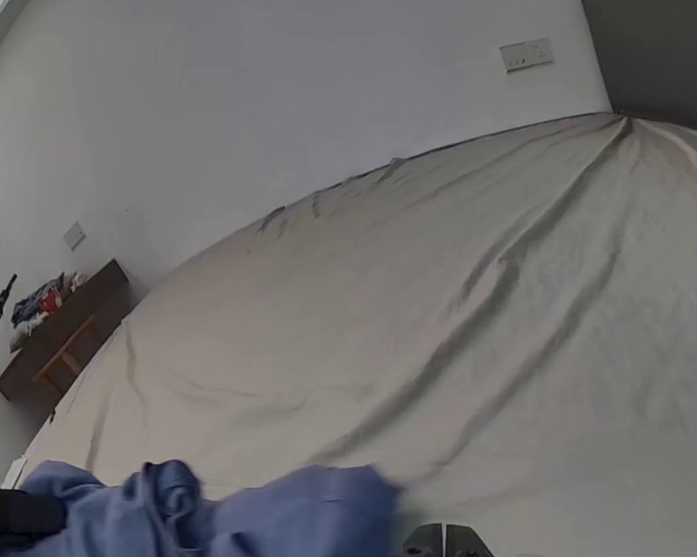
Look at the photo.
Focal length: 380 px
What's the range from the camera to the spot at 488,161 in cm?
From where the picture was taken, the spot at 488,161 is about 86 cm away.
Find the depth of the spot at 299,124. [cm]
Along the camera's viewing axis, the spot at 299,124 is 137 cm out.
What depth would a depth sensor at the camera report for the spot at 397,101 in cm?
From the viewpoint of this photo, the spot at 397,101 is 127 cm away.
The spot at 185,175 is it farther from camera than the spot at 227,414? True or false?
True
